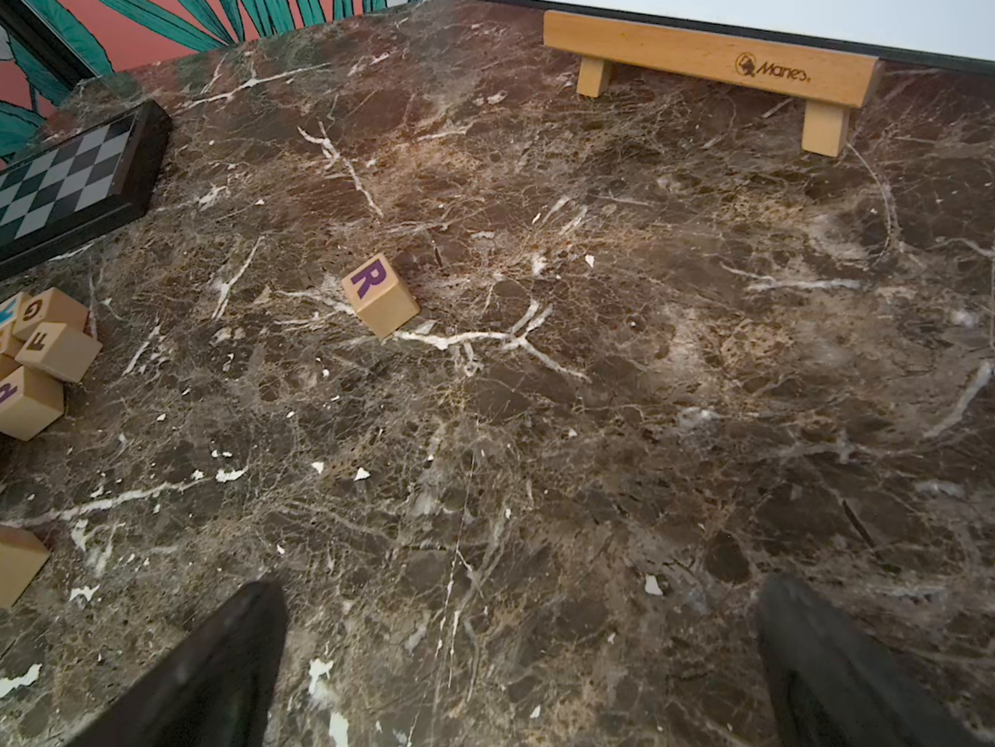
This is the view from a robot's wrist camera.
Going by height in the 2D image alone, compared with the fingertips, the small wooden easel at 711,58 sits higher.
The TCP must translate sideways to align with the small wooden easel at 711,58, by 105 millimeters to the right.
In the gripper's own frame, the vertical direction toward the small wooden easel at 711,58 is up.
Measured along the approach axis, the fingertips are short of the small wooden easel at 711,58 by 246 millimeters.
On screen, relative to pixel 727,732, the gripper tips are higher.
